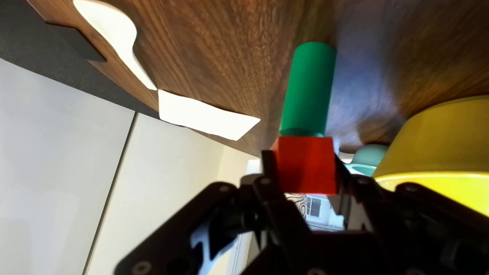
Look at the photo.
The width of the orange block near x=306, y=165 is 0.03 m.
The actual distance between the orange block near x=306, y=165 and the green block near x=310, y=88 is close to 0.06 m.
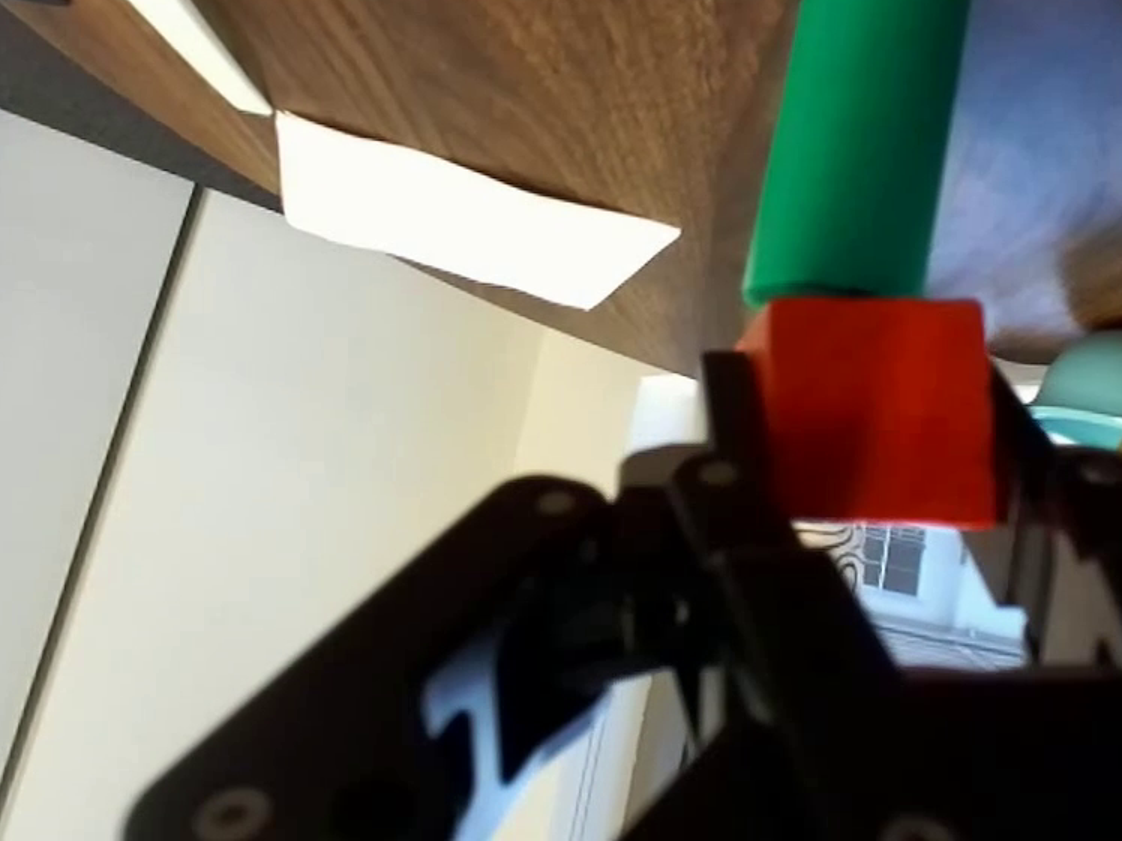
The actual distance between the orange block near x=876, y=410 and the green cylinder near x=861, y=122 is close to 0.05 m.
